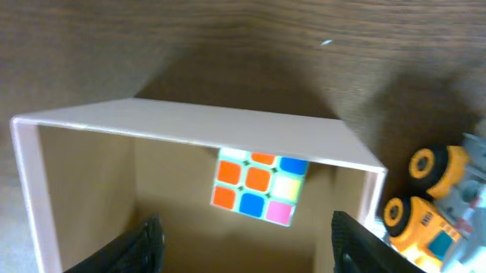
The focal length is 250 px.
Should the TCP slide left or right to align with the colour cube?

right

How much space is there between your fingertips and the truck?

13.9 cm

How far should I advance the hand so its fingertips are level with the colour cube?

7.2 cm

